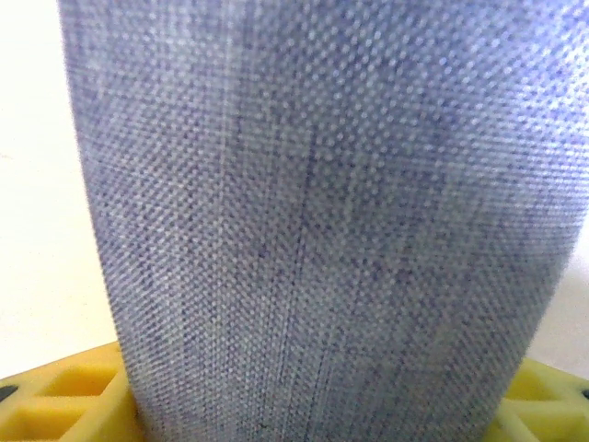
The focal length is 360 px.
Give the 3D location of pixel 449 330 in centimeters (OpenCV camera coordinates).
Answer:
(2.2, 1.6, 5.1)

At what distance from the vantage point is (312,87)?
0.141 ft

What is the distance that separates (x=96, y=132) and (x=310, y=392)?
49 mm

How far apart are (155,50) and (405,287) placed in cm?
4.4

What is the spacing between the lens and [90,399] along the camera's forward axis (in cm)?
6.1

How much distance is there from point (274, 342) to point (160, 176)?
0.094ft

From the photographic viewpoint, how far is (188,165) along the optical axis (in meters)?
0.047

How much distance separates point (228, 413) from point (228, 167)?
40 mm

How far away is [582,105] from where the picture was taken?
43 millimetres

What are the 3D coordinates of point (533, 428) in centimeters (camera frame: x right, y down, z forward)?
(3.9, 3.4, 5.8)

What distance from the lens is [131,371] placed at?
0.062 m

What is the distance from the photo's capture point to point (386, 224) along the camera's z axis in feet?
0.155

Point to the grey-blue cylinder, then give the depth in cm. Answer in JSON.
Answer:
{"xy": [322, 221], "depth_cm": 4.8}

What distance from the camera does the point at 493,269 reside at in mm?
49

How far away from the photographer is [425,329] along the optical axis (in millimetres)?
51
